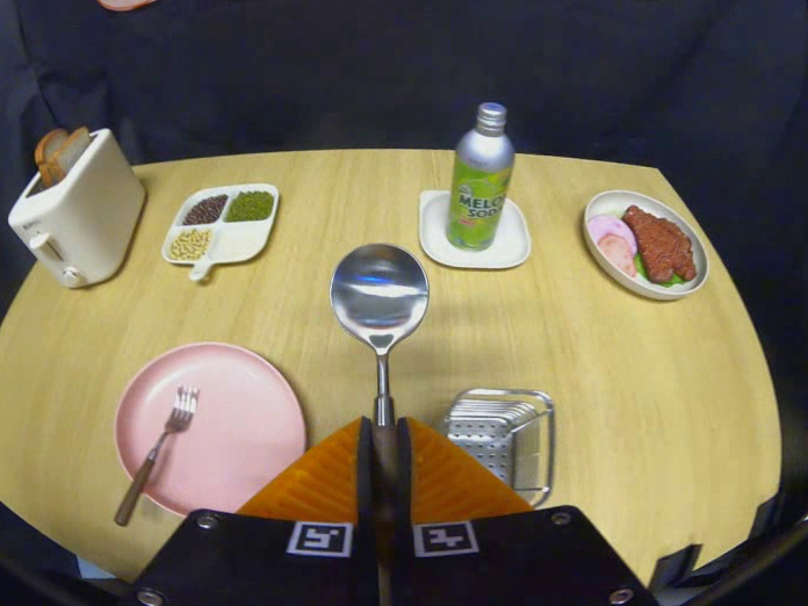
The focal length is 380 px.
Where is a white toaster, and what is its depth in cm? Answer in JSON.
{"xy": [80, 211], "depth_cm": 36.3}
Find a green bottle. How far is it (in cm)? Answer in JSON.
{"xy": [481, 179], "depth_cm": 34.9}
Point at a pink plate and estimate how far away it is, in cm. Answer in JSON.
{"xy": [236, 438], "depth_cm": 30.5}
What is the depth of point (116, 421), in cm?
27.8
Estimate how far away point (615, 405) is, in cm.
30.2
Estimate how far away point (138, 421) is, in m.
0.300
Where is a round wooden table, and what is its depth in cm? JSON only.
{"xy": [655, 391], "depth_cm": 30.3}
